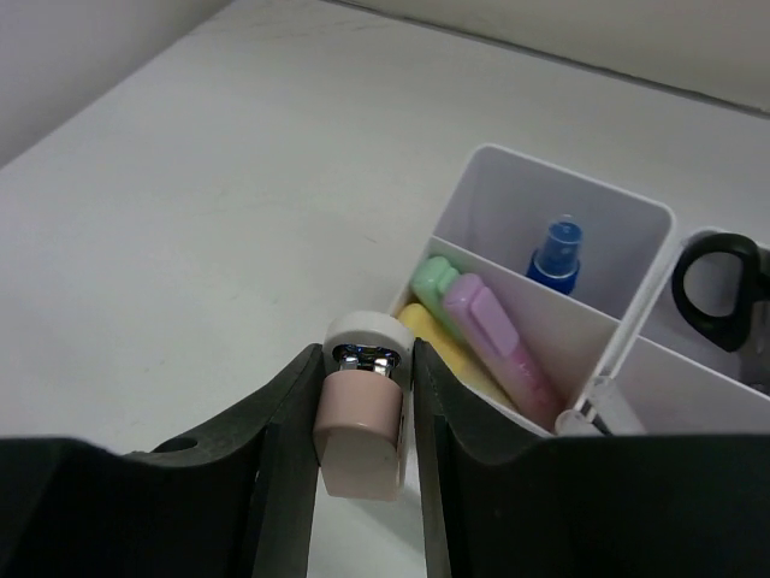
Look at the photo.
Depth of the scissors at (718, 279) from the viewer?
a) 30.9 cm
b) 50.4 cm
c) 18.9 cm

c

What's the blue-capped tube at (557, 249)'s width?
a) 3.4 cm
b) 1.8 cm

b

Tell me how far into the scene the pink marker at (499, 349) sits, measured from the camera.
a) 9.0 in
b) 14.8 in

a

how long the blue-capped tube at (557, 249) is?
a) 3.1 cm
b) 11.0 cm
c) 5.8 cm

a

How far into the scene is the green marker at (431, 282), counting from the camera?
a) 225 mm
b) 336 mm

a

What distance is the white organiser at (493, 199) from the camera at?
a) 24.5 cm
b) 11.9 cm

a

